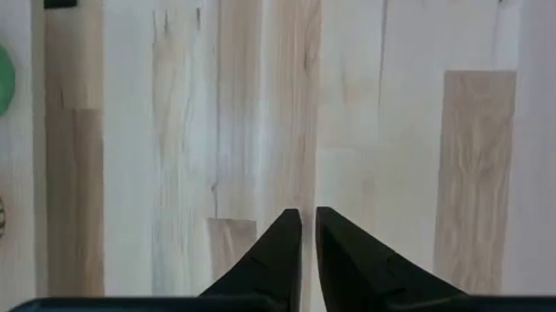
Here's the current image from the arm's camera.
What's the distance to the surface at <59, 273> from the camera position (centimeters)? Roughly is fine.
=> 32 centimeters.
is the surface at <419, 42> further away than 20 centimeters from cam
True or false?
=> True.
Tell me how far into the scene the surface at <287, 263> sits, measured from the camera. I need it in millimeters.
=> 70 millimeters.
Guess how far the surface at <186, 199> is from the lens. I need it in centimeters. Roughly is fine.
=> 30 centimeters.
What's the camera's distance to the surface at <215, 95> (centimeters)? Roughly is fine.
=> 29 centimeters.
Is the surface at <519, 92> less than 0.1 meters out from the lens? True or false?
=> False.
